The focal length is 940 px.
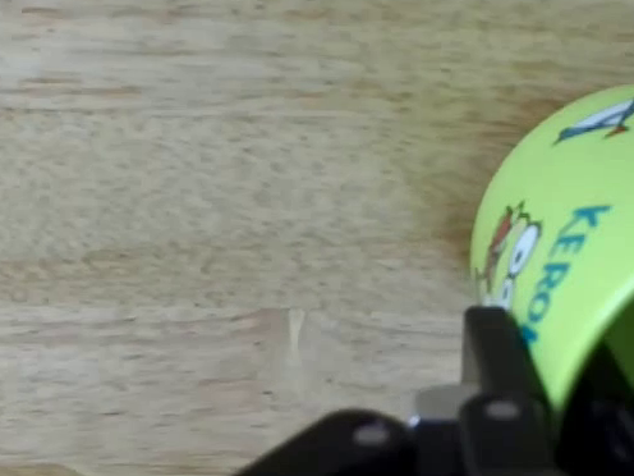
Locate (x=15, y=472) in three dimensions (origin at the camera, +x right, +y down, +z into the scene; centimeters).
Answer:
(-8.4, 6.6, 26.7)

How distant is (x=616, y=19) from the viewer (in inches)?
8.76

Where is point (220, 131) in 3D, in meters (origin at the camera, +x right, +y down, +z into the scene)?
(-0.023, -0.026, 0.229)

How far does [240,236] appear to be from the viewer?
24.1 cm

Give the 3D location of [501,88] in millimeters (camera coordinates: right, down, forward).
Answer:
(45, -36, 228)

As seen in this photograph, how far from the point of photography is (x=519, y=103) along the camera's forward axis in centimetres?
23.0

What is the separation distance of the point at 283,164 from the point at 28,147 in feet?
0.20

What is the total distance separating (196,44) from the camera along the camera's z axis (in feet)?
0.72

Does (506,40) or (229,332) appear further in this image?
(229,332)

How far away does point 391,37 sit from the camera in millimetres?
222

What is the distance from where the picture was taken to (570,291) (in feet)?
0.49

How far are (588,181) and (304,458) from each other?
0.273 ft

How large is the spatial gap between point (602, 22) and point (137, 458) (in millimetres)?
171

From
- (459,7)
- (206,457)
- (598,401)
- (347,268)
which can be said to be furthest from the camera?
(206,457)

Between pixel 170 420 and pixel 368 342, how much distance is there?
0.196 ft

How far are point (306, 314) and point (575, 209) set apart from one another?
0.337 feet

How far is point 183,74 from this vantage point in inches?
8.80

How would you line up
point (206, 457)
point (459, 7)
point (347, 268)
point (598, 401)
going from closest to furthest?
point (598, 401) → point (459, 7) → point (347, 268) → point (206, 457)

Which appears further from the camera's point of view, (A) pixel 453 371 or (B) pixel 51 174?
(A) pixel 453 371

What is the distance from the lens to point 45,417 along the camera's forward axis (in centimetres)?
26.0

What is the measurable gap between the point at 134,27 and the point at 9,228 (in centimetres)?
6.0

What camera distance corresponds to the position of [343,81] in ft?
0.74
